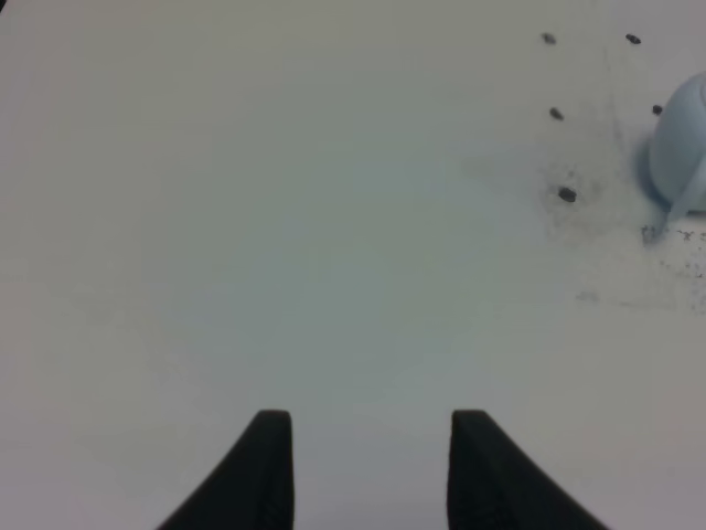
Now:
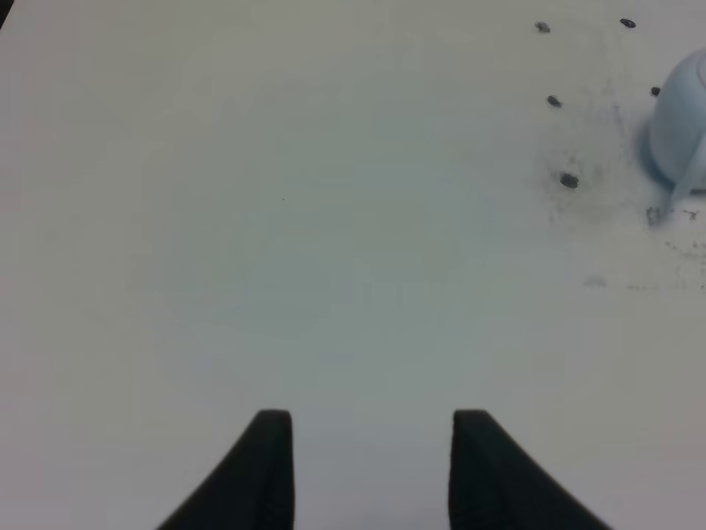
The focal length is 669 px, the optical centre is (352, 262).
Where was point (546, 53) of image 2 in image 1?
[551, 65]
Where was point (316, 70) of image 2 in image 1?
[321, 68]
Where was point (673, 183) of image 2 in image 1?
[669, 203]
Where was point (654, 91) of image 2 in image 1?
[656, 109]
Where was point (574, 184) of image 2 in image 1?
[572, 199]
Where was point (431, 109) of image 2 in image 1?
[435, 115]
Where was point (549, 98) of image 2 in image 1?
[552, 110]
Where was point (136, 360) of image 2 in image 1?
[129, 352]
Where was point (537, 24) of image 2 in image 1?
[544, 35]
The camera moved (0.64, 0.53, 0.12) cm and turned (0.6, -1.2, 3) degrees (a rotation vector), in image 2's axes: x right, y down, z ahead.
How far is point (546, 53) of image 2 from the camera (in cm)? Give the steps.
In image 1: (551, 65)
Lens distortion: small
Corrected for the turn = (551, 65) rotated by (-0.6, 1.2, -3) degrees = (555, 61)
Disparity in x = 555 − 546 = 9 px, too small to triangulate
Depth by eye ≈ 46.5 cm
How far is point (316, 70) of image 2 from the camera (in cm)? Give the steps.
In image 1: (321, 68)
Lens distortion: small
Corrected for the turn = (321, 68) rotated by (-0.6, 1.2, -3) degrees = (325, 77)
Disparity in x = 325 − 316 = 9 px, too small to triangulate
Depth by eye ≈ 46.1 cm
